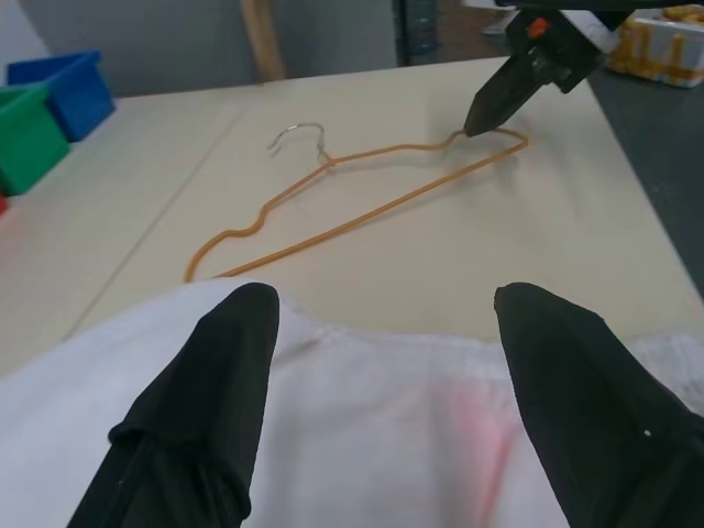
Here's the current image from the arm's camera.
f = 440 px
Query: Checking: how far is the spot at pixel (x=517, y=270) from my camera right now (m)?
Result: Roughly 0.273 metres from the viewpoint.
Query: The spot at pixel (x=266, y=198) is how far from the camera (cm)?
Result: 37.5 centimetres or so.
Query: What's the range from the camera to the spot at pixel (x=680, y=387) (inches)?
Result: It's roughly 7.4 inches from the lens.
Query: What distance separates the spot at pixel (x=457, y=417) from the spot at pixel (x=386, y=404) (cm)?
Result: The distance is about 3.1 centimetres.
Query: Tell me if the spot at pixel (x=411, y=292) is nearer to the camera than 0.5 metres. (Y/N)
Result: Y.
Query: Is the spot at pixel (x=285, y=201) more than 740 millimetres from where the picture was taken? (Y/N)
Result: N.
